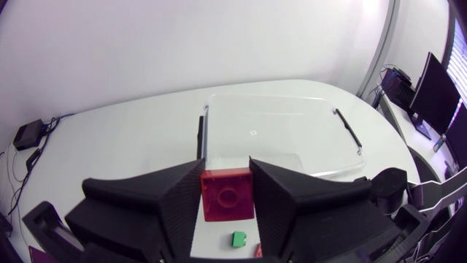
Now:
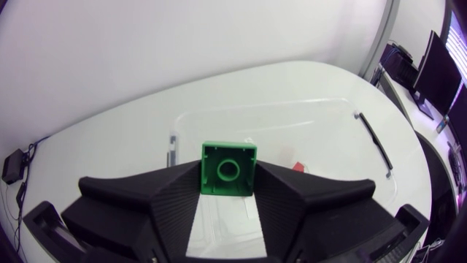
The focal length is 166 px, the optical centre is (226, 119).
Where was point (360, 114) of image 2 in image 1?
[337, 110]
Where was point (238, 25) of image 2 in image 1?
[253, 44]
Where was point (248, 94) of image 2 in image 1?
[256, 100]
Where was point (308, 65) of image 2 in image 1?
[309, 83]
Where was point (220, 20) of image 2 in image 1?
[239, 39]
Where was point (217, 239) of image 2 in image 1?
hidden
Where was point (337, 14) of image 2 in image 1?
[339, 40]
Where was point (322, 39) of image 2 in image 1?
[325, 61]
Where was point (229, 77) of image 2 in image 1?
[242, 86]
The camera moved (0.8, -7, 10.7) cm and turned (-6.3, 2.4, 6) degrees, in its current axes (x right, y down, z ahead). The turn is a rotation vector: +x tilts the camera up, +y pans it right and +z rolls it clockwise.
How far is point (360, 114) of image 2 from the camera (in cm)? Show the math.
In image 1: (337, 110)
Lens distortion: too large to triangulate
Depth ≈ 19.9 cm
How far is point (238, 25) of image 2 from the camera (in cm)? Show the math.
In image 1: (253, 44)
Lens distortion: too large to triangulate
Depth ≈ 45.3 cm
